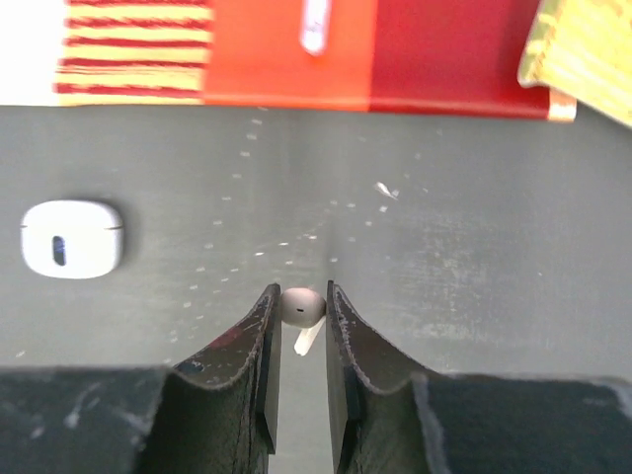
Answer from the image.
Prompt: Looking at the charging case near [71, 237], how wide is it?
(A) 4.8in
(B) 2.2in
Response: B

Prompt: Which is more close to camera, the white earbud near [303, 306] or the charging case near [71, 237]?
(A) the white earbud
(B) the charging case
Response: A

Prompt: What distance separates the charging case near [71, 237] from the white earbud near [303, 306]?
(A) 8.8in
(B) 4.2in
(C) 6.1in
(D) 12.7in
Response: C

